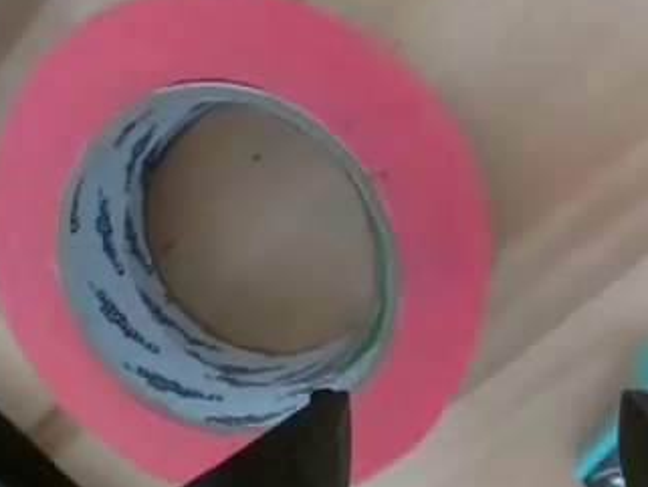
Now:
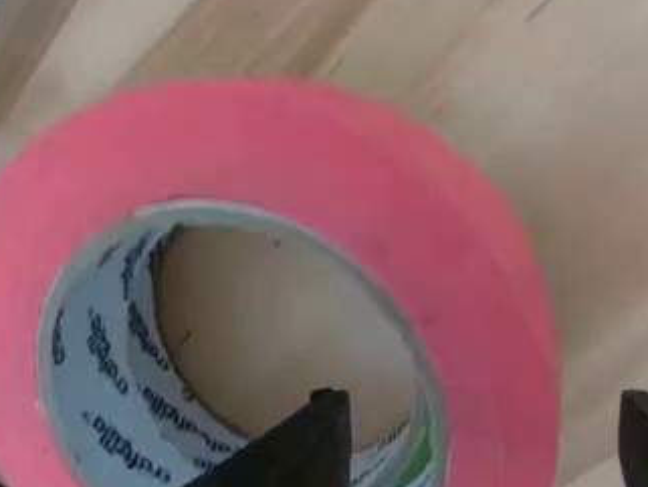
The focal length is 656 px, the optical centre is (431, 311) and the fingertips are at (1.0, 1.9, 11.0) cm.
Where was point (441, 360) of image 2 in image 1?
[396, 211]
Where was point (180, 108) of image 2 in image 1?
[197, 6]
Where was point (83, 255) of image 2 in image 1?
[107, 131]
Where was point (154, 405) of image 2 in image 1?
[142, 297]
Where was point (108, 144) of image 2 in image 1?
[135, 35]
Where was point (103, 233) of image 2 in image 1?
[126, 111]
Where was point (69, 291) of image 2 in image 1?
[89, 166]
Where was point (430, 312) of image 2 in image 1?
[390, 164]
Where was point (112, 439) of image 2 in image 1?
[111, 311]
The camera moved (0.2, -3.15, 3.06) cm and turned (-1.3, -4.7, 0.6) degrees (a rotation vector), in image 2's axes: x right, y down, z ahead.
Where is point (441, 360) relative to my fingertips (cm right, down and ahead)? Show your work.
In image 1: (396, 211)
Lens distortion: small
With the camera's turn undone = (396, 211) rotated by (1.3, 4.7, -0.6) degrees = (449, 196)
Disparity in y = 196 - 360 = -164 px
Pixels from centre = 196 - 311 = -115 px
Depth = (focal length * move down - pixels from centre * move ahead) / disparity = (656 * (-3.15) - (-115) * 3.06) / (-164) = (-2066.4 - (-351.9)) / (-164) = -1714.5 / (-164) = 10.5 cm
Right of the camera = (x - centre x) * depth / focal length = (441 - 431) * 10.5 / 656 = 0.2 cm
Down from the camera = (y - centre y) * depth / focal length = (360 - 311) * 10.5 / 656 = 0.8 cm
From the fingertips = (right, down, depth) - fingertips = (0.2, 0.8, 10.5) - (1.0, 1.9, 11.0) = (-0.8, -1.1, -0.5) cm
Would the fingertips close on that exact spot? maybe
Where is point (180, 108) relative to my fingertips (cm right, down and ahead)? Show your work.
In image 1: (197, 6)
Lens distortion: small
With the camera's turn undone = (197, 6) rotated by (1.3, 4.7, -0.6) degrees = (251, -2)
Disparity in y = -2 - 108 = -110 px
Pixels from centre = -2 - 311 = -313 px
Depth = (focal length * move down - pixels from centre * move ahead) / disparity = (656 * (-3.15) - (-313) * 3.06) / (-110) = (-2066.4 - (-957.78)) / (-110) = -1108.62 / (-110) = 10.1 cm
Right of the camera = (x - centre x) * depth / focal length = (180 - 431) * 10.1 / 656 = -3.9 cm
Down from the camera = (y - centre y) * depth / focal length = (108 - 311) * 10.1 / 656 = -3.1 cm
From the fingertips = (right, down, depth) - fingertips = (-3.9, -3.1, 10.1) - (1.0, 1.9, 11.0) = (-4.9, -5.0, -0.9) cm
Would the fingertips close on that exact spot? no
